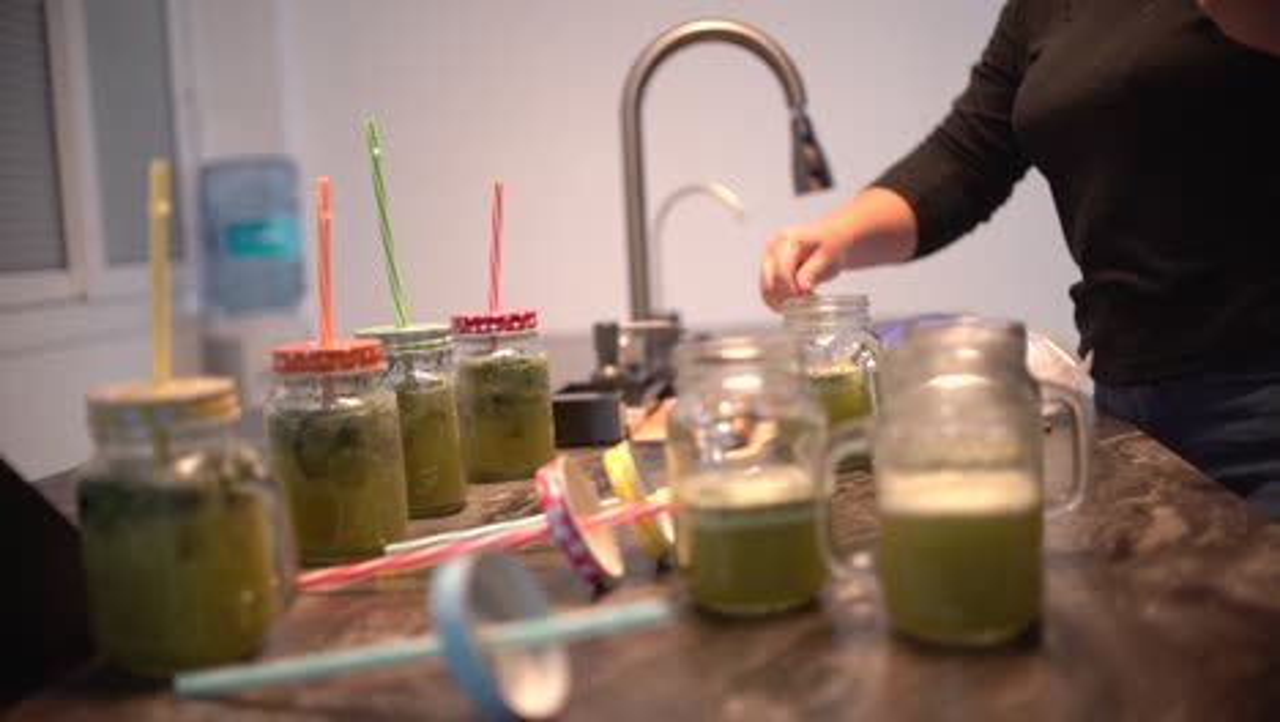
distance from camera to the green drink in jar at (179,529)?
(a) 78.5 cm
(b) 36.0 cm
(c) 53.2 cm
(a) 78.5 cm
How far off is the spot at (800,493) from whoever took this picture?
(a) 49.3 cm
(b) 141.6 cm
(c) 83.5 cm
(c) 83.5 cm
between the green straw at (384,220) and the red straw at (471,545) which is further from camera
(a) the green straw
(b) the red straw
(a) the green straw
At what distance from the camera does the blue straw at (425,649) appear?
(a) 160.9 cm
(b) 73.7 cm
(b) 73.7 cm
